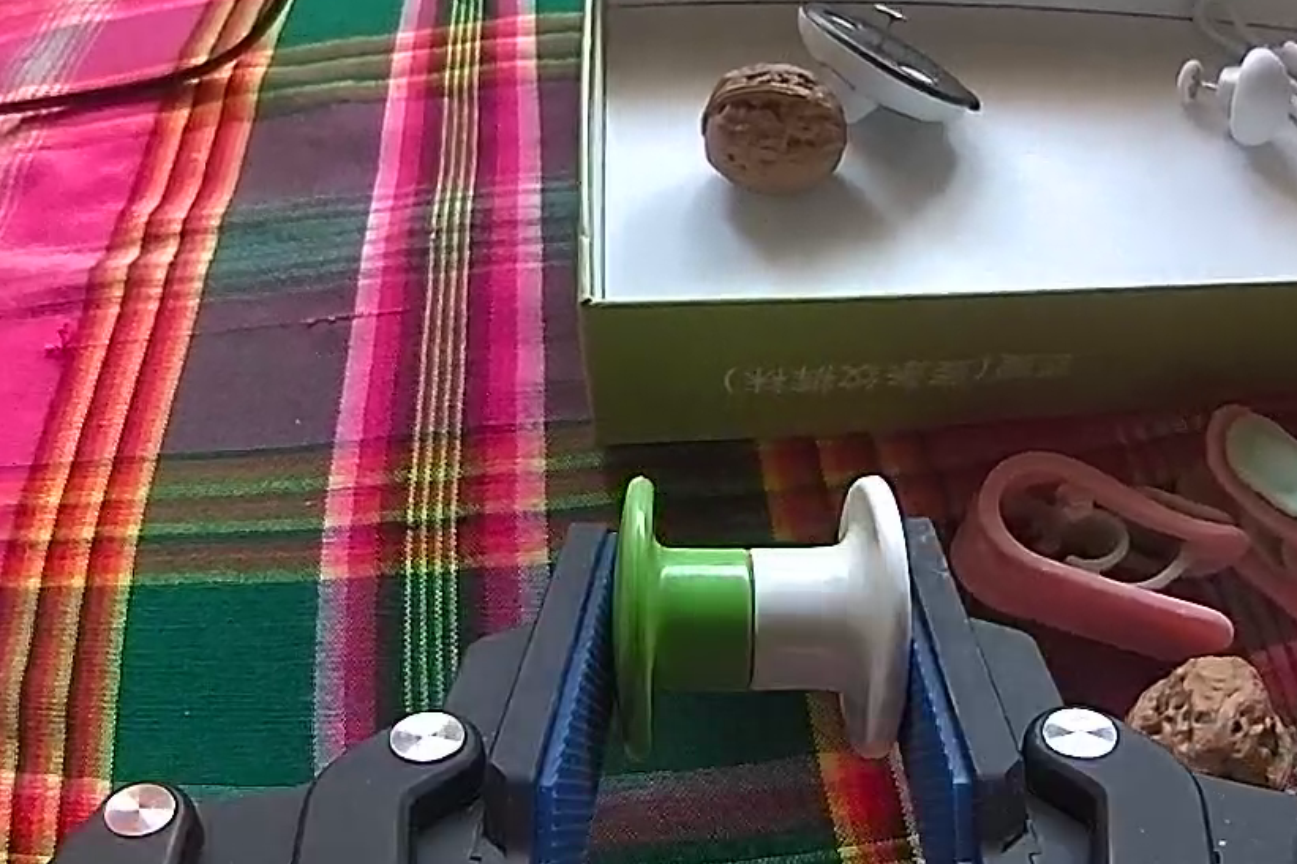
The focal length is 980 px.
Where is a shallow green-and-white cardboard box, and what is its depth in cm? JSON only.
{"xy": [1062, 334], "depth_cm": 15.2}
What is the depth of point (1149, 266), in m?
0.202
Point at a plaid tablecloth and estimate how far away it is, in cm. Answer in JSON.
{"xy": [112, 334], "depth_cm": 17.5}
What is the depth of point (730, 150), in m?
0.196
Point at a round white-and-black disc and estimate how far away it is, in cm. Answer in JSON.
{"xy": [887, 63], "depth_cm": 20.3}
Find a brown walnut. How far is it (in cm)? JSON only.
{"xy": [771, 123], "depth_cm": 19.3}
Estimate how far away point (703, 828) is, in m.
0.123
